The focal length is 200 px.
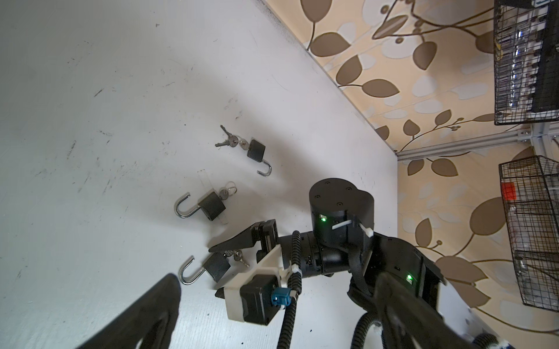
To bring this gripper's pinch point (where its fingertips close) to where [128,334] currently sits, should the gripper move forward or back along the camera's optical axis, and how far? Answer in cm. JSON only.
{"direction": "back", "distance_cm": 3.0}

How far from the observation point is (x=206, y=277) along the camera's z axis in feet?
0.944

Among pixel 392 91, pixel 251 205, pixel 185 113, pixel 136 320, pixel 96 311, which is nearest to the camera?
pixel 136 320

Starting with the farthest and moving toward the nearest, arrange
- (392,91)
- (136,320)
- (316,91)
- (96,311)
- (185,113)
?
(392,91), (316,91), (185,113), (96,311), (136,320)

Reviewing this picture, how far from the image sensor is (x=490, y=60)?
48.5cm

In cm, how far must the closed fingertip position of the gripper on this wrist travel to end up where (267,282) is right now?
9.8

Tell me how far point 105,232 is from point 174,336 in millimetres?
152

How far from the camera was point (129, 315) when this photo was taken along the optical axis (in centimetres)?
6.8

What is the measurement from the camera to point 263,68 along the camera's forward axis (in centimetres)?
40.9

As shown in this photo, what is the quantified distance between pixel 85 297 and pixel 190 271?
0.106m

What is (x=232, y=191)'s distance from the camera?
33.0 centimetres

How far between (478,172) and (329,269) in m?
0.846

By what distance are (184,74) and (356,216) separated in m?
0.307

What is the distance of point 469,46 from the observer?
0.465 m

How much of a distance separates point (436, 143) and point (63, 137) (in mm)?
1088

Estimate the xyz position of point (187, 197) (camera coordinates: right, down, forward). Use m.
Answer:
(-0.132, 0.032, 0.278)

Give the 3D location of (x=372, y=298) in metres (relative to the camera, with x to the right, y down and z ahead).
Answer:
(0.104, 0.130, 0.217)

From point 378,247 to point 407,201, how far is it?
76.7cm

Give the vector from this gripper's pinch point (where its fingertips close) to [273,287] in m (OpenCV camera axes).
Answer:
(-0.005, 0.050, 0.092)

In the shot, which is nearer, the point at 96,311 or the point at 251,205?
the point at 96,311

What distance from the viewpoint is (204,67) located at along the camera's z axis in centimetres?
32.3

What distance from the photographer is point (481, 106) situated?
613mm

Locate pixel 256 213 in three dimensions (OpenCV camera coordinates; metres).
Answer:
(-0.041, 0.068, 0.358)

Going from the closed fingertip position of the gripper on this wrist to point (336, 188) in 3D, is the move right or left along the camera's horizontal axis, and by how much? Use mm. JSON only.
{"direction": "right", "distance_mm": 70}

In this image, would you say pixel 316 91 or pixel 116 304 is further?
pixel 316 91

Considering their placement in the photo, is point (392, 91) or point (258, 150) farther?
point (392, 91)

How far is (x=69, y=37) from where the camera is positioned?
219 millimetres
